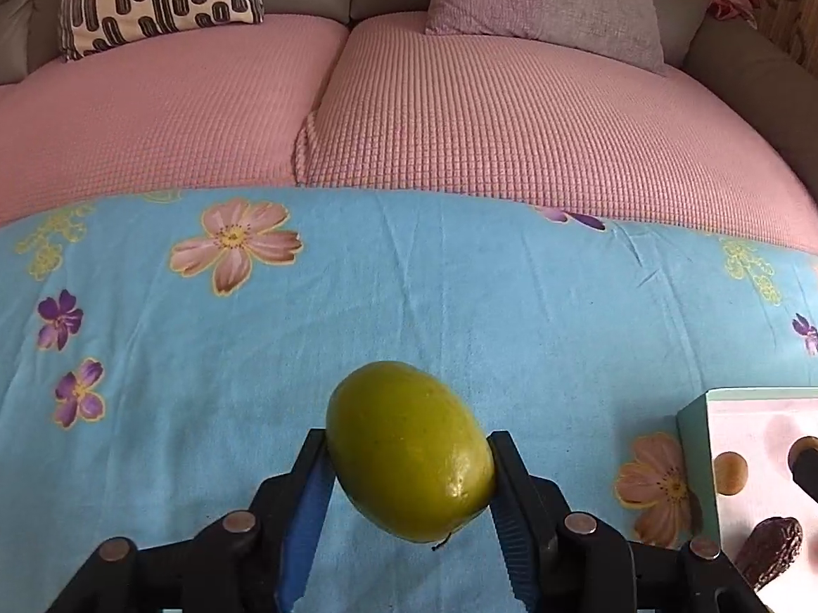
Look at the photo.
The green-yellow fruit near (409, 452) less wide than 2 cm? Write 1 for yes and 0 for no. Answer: 0
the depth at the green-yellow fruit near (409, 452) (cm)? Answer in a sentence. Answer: The green-yellow fruit near (409, 452) has a depth from the camera of 9.6 cm.
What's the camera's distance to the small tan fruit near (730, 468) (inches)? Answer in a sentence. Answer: The small tan fruit near (730, 468) is at a depth of 7.3 in.
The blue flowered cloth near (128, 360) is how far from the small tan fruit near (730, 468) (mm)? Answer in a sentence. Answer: The segment joining the small tan fruit near (730, 468) and the blue flowered cloth near (128, 360) has a length of 354 mm.
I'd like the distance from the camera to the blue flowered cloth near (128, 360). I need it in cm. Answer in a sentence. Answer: The blue flowered cloth near (128, 360) is at a depth of 21.5 cm.
